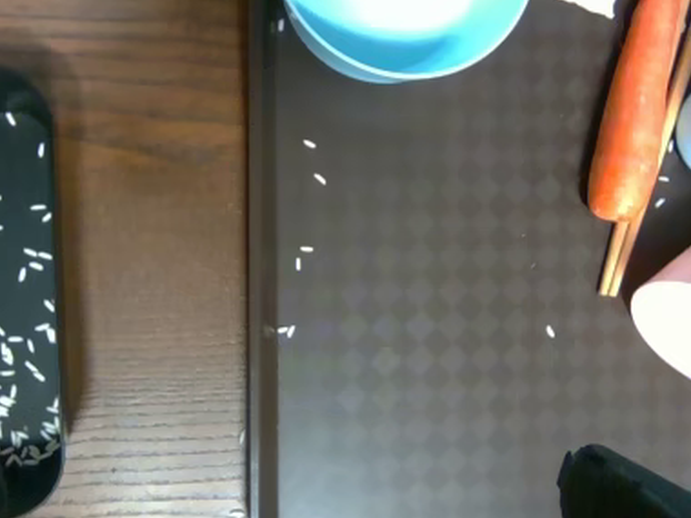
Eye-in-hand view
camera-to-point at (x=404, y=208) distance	303mm
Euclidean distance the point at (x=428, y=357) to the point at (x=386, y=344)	23mm
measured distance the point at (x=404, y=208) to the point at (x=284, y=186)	62mm
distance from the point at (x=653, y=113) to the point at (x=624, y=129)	17mm
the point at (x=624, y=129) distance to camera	307mm
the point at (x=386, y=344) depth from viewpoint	301mm
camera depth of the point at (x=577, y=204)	325mm
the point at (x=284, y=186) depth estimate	289mm
